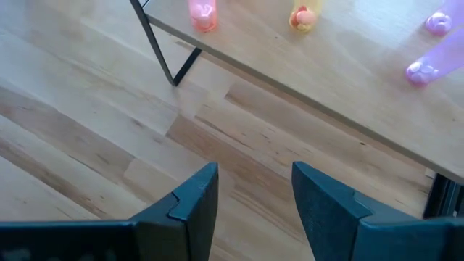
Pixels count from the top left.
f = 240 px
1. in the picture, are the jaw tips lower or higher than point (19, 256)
In the picture, the jaw tips appear higher than point (19, 256).
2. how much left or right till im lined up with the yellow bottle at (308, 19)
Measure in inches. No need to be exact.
From here, 2 inches right.
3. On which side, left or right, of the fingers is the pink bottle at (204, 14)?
Confirmed: left.
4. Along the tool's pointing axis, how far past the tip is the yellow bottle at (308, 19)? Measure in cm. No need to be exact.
Still 13 centimeters.
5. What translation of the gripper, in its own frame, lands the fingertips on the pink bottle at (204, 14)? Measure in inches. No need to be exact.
Shift 2 inches left, 3 inches up and 5 inches forward.
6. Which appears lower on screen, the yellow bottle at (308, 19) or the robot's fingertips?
The robot's fingertips are lower in the picture.
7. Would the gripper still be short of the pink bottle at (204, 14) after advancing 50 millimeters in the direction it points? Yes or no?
yes
